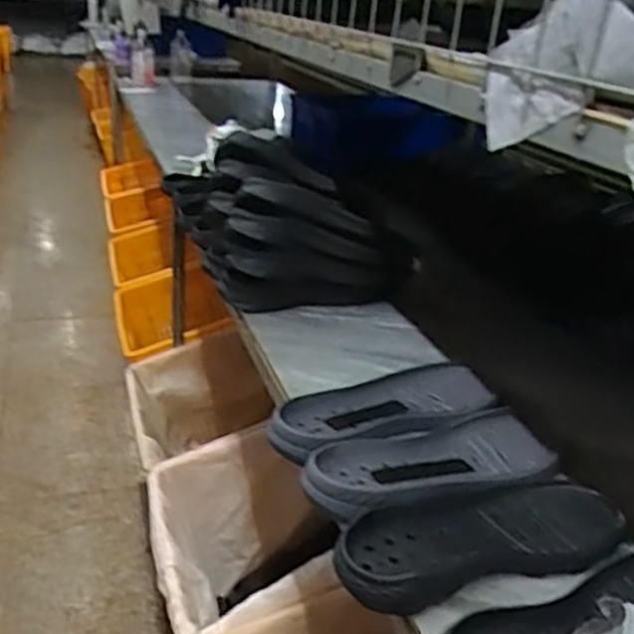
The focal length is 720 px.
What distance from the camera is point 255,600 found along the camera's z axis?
114.9 cm

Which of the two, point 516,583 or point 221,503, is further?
point 221,503

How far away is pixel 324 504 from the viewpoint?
2.214 feet

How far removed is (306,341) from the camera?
1.036 metres

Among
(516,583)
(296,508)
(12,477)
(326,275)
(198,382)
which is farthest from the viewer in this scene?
(12,477)

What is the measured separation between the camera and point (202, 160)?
1917mm

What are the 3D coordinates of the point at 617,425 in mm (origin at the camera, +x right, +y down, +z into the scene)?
(366, 132, 880)

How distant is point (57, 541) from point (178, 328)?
668 mm

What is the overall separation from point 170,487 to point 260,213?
2.420 ft

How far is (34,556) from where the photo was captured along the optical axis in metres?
1.899

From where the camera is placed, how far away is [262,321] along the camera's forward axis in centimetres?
107.8

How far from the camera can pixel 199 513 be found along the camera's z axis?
1.550 metres

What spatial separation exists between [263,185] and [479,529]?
616mm

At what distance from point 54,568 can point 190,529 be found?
21.23 inches

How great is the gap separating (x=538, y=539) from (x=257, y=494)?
3.155ft

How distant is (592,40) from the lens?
0.502 m

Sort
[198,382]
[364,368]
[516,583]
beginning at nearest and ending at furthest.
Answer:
[516,583], [364,368], [198,382]

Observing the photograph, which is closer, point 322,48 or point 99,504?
point 322,48

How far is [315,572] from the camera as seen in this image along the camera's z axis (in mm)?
1163

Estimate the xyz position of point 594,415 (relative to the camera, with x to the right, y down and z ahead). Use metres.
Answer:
(0.344, 0.122, 0.894)

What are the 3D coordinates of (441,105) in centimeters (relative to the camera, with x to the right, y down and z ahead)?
(12.6, -21.4, 72.9)

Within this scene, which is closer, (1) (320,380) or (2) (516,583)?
(2) (516,583)

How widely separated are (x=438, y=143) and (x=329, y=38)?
849mm
